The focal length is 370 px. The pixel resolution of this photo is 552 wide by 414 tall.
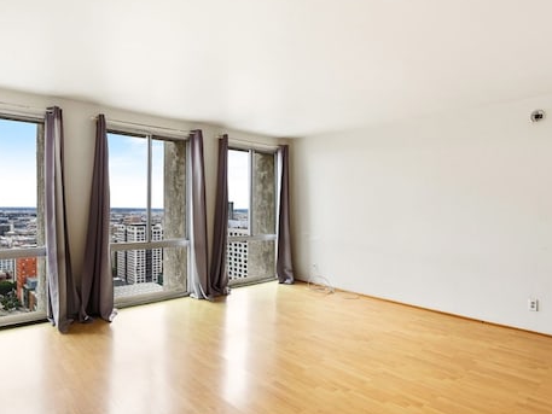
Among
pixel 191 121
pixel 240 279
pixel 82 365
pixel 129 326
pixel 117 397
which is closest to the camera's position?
pixel 117 397

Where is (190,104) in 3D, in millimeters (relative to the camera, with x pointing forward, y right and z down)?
(4363, -1040, -1236)

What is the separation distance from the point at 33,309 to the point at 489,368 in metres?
4.64

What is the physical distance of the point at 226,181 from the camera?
5.61 m

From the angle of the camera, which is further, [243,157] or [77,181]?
[243,157]

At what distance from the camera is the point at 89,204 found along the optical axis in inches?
168

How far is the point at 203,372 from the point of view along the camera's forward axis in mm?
2987

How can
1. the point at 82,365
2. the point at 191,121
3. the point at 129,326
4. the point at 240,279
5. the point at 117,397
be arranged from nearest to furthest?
the point at 117,397, the point at 82,365, the point at 129,326, the point at 191,121, the point at 240,279

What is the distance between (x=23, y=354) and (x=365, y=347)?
125 inches

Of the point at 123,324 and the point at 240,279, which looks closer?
the point at 123,324

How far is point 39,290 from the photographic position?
4.05m

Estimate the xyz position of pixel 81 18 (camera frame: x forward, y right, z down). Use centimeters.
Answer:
(226, -125, -121)

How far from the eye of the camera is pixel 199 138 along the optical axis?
5.25 m

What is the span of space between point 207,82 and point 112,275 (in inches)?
105

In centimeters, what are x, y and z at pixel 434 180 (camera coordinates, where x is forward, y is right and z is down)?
(506, 207, -35)

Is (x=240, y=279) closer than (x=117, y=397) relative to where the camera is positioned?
No

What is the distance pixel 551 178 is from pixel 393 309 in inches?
93.5

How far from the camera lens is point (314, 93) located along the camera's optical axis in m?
4.01

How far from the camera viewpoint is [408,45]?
2.80 metres

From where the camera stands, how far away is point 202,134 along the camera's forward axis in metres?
5.38

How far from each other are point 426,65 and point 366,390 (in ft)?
8.77

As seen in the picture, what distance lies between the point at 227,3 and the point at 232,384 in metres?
2.63

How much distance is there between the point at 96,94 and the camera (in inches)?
154
